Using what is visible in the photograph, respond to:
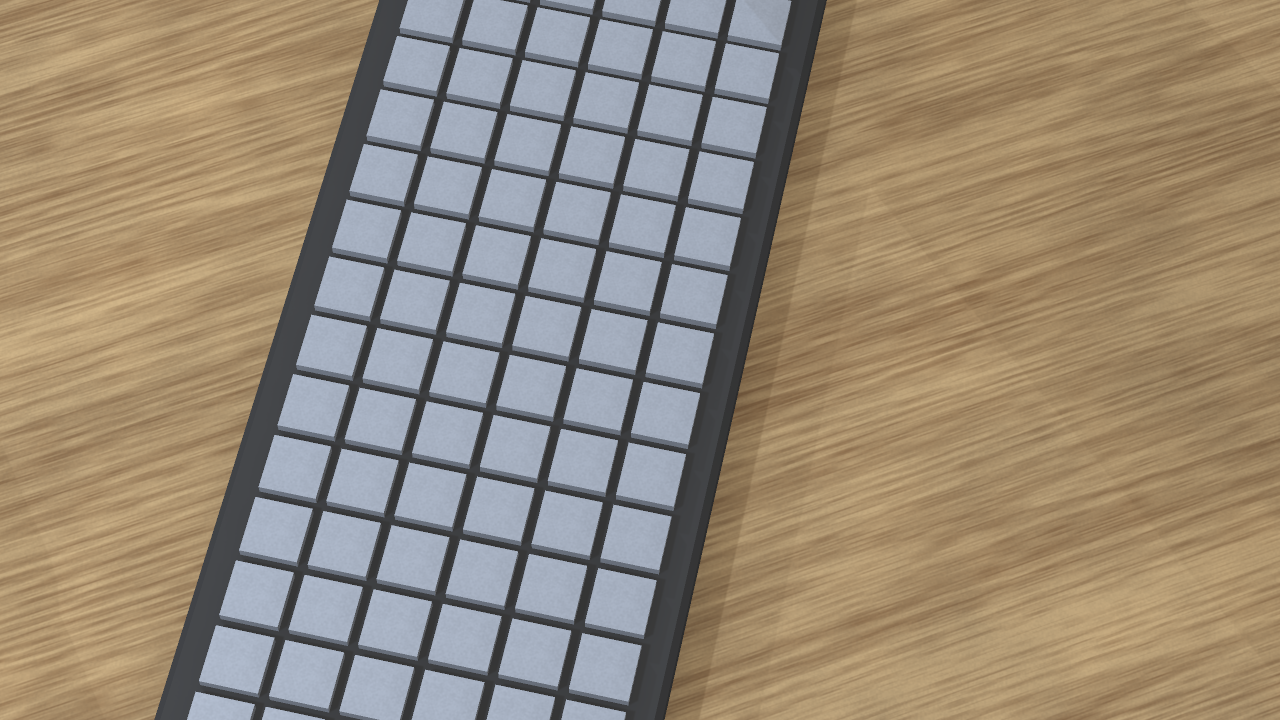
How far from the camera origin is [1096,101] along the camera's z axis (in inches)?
32.81

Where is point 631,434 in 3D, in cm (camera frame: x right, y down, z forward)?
(-0.2, 2.0, 76.4)

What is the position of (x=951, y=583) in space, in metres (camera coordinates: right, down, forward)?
(0.085, 0.061, 0.763)

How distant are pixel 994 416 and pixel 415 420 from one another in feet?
0.54

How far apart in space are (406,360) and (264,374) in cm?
4.0

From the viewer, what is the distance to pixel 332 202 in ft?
2.62

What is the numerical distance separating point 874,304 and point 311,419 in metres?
0.17

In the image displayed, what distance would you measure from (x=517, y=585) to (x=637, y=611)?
1.31 inches

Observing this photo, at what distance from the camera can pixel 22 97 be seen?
2.719 feet

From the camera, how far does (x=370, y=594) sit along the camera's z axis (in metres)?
0.74

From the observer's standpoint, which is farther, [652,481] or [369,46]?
[369,46]

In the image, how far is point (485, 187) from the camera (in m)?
0.80

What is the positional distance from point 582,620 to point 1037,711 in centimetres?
12.4

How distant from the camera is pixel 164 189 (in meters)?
0.81

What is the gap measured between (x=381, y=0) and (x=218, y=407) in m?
0.14

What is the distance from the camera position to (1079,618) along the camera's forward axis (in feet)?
2.49

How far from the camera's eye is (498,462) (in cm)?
75.9

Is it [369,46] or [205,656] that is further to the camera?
[369,46]

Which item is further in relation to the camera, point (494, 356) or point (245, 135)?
point (245, 135)

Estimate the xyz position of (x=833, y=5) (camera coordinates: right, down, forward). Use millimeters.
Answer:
(59, -108, 848)

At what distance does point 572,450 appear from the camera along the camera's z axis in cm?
76.1
